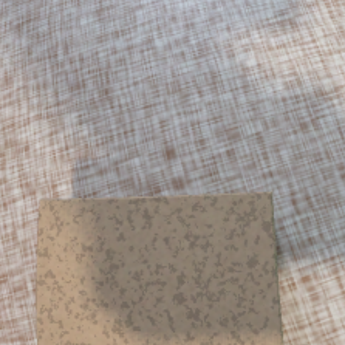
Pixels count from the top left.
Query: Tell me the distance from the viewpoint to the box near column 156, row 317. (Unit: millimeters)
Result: 157 millimeters.
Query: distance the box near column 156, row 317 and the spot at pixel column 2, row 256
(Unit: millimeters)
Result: 105 millimeters.
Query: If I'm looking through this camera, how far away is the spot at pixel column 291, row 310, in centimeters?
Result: 19.3 centimeters.
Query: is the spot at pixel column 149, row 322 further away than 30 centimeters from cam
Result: No.
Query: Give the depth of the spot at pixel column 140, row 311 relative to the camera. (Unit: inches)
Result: 6.2 inches.
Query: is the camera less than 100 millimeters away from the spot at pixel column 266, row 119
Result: No.
